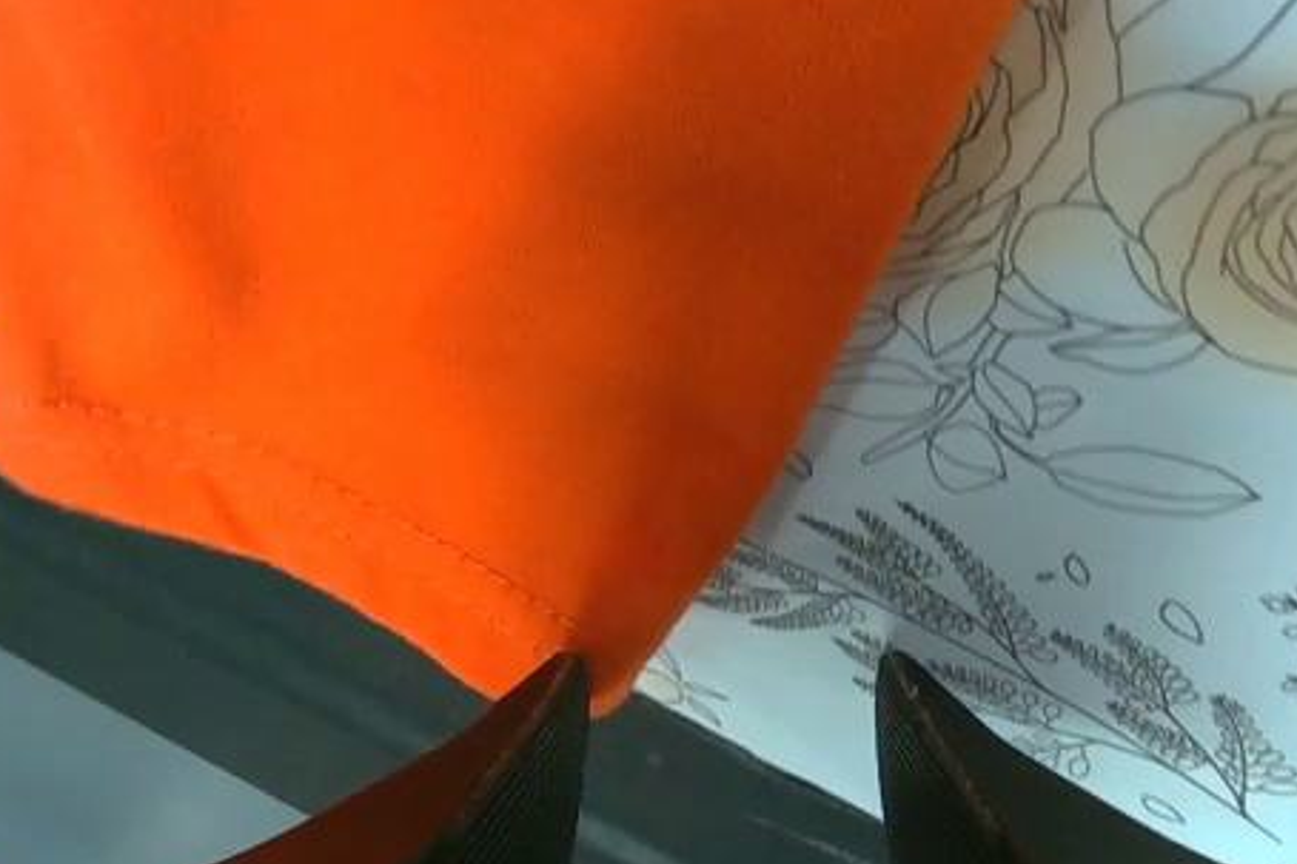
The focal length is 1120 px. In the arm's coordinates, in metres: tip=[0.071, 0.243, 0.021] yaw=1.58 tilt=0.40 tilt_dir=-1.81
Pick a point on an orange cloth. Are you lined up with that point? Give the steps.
Orange cloth: pixel (406, 209)
Where the gripper would land: (757, 625)
Error right in the picture ~ -0.036 m
Error up in the picture ~ 0.059 m
Picture right, in the arm's axes = (cos(yaw), sin(yaw)) = (cos(1.58), sin(1.58)) = (-0.009, 1.000)
Picture up, in the arm's axes = (-sin(yaw), cos(yaw)) = (-1.000, -0.009)
Move = error right * picture right + error up * picture up = -0.036 * (-0.009, 1.000) + 0.059 * (-1.000, -0.009) = (-0.059, -0.037) m
Goal = tip + move = (0.071, 0.243) + (-0.059, -0.037) = (0.012, 0.206) m
Length of the move = sqrt((-0.059)**2 + (-0.037)**2) = 0.070 m
Lined up (within 0.02 m)? 0.070 >= 0.02, so no
